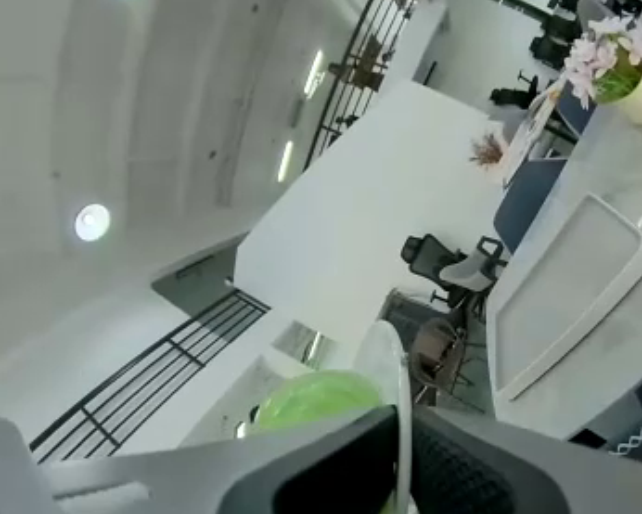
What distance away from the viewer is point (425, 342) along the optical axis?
7.216ft

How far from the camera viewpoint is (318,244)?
423.1 cm

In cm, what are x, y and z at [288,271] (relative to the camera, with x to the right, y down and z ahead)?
(-53.3, 24.0, 469.8)

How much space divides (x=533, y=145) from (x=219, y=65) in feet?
20.963

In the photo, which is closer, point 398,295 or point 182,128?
point 398,295

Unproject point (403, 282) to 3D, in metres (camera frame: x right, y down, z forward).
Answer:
(1.124, 0.358, 3.742)

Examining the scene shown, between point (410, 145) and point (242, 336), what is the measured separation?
373.3cm

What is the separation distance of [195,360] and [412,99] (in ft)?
15.074

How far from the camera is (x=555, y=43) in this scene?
127.89 inches

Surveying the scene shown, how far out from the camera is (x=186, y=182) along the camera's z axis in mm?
6570

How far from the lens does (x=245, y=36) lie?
533.5 centimetres

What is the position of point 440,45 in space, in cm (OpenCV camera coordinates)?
(212.4, -433.9, 458.1)

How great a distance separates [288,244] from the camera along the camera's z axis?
4.506 m

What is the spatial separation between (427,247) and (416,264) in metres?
0.253

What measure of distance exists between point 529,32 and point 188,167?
7.727 metres

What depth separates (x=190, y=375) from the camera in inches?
151.46

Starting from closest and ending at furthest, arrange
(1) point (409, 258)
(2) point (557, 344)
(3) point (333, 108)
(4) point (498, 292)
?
(2) point (557, 344) → (4) point (498, 292) → (1) point (409, 258) → (3) point (333, 108)

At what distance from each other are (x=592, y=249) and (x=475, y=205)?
118.41 inches

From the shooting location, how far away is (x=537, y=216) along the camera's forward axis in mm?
700

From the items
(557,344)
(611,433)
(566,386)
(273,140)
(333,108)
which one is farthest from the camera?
(273,140)

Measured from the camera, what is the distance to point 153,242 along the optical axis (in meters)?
5.876

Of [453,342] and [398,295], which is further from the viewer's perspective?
[398,295]

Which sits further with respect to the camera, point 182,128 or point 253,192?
point 253,192
